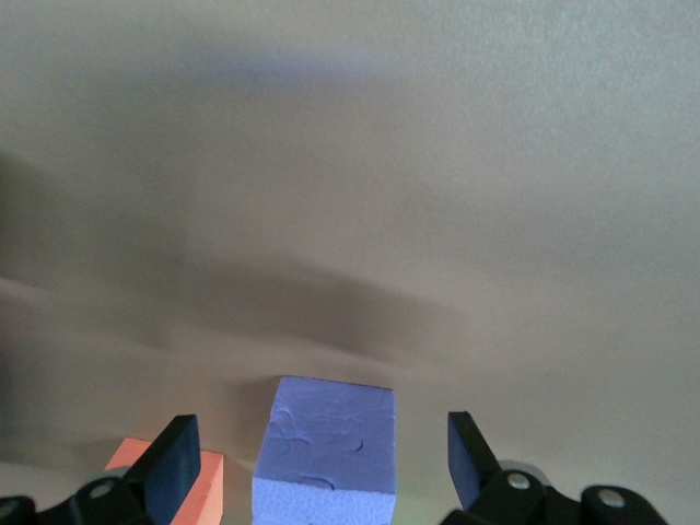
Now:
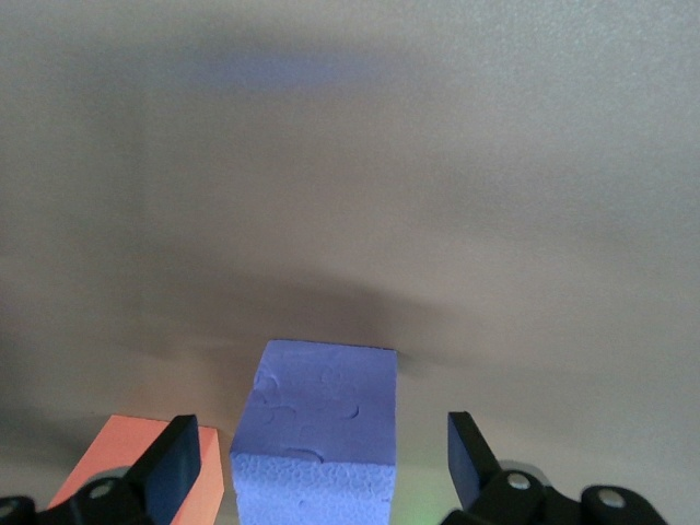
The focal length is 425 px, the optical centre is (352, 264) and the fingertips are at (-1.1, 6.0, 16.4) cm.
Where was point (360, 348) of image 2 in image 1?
[363, 387]
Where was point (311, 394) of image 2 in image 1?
[321, 428]
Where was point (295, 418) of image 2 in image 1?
[308, 449]
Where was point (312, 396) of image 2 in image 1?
[322, 430]
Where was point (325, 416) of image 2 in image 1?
[334, 448]
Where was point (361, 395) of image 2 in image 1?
[365, 430]
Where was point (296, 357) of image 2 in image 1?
[307, 393]
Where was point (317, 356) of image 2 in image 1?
[326, 393]
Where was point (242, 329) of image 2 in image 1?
[259, 365]
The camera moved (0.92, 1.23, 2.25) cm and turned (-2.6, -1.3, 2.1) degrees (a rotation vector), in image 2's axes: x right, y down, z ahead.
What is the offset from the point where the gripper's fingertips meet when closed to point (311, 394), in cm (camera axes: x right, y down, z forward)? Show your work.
Same point in image 1: (321, 428)
Lens distortion: small
Without the rotation = (321, 428) rotated by (2.6, 1.3, -2.1) degrees = (337, 407)
Disparity in x = 337 − 311 = 26 px
Pixels from centre = 337 − 352 = -15 px
Depth = (focal length × move right − pixels from centre × move ahead) ÷ disparity = (425 × 0.92 − (-15) × 2.25) ÷ 26 = (391 − (-33.75)) ÷ 26 = 424.75 ÷ 26 = 16.3 cm
Right of the camera = (x − centre x) × depth ÷ focal length = (311 − 352) × 16.3 ÷ 425 = -1.6 cm
Down from the camera = (y − centre y) × depth ÷ focal length = (394 − 264) × 16.3 ÷ 425 = 5.0 cm
From the fingertips = (right, down, depth) − fingertips = (-1.6, 5.0, 16.3) − (-1.1, 6.0, 16.4) = (-0.5, -1.0, -0.1) cm
Between the fingers? yes
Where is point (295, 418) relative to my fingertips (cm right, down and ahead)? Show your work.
Same point in image 1: (308, 449)
Lens distortion: small
Without the rotation = (308, 449) rotated by (2.6, 1.3, -2.1) degrees = (325, 427)
Disparity in x = 325 − 295 = 30 px
Pixels from centre = 325 − 352 = -27 px
Depth = (focal length × move right − pixels from centre × move ahead) ÷ disparity = (425 × 0.92 − (-27) × 2.25) ÷ 30 = (391 − (-60.75)) ÷ 30 = 451.75 ÷ 30 = 15.1 cm
Right of the camera = (x − centre x) × depth ÷ focal length = (295 − 352) × 15.1 ÷ 425 = -2.0 cm
Down from the camera = (y − centre y) × depth ÷ focal length = (418 − 264) × 15.1 ÷ 425 = 5.5 cm
From the fingertips = (right, down, depth) − fingertips = (-2.0, 5.5, 15.1) − (-1.1, 6.0, 16.4) = (-0.9, -0.5, -1.3) cm
Between the fingers? yes
